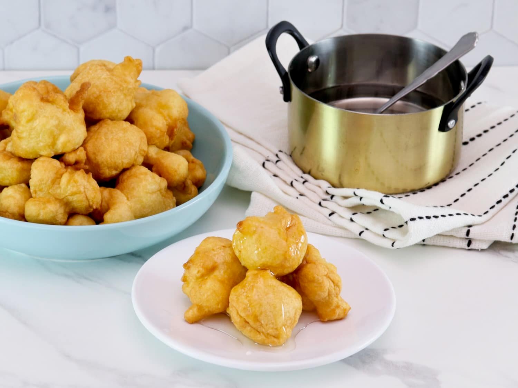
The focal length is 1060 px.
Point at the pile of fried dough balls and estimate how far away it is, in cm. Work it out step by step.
Location: (262, 279)
Edges: (183, 276), (341, 283)
Apparent span = sqrt((341 - 183)^2 + (283 - 276)^2) = 158 px
Real span: about 9.7 cm
Distance = focal length * real span / apparent span = 1060 * 9.7 / 158 = 65.1 cm
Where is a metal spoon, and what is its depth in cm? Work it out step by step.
Location: (435, 67)
Edges: (375, 112), (478, 34)
Apparent span = sqrt((478 - 375)^2 + (112 - 34)^2) = 129 px
Real span: about 10.0 cm
Distance = focal length * real span / apparent span = 1060 * 10.0 / 129 = 82.2 cm
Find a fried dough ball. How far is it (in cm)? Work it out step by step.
Location: (210, 278)
Edges: (194, 321), (222, 238)
Apparent span = sqrt((222 - 194)^2 + (321 - 238)^2) = 88 px
Real span: about 5.5 cm
Distance = focal length * real span / apparent span = 1060 * 5.5 / 88 = 66.2 cm
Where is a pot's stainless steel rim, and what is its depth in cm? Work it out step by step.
Location: (384, 40)
Edges: (294, 57), (466, 71)
Apparent span = sqrt((466 - 294)^2 + (71 - 57)^2) = 173 px
Real span: about 14.1 cm
Distance = focal length * real span / apparent span = 1060 * 14.1 / 173 = 86.4 cm
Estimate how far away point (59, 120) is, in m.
0.691
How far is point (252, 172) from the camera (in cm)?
79.7
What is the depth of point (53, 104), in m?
0.696
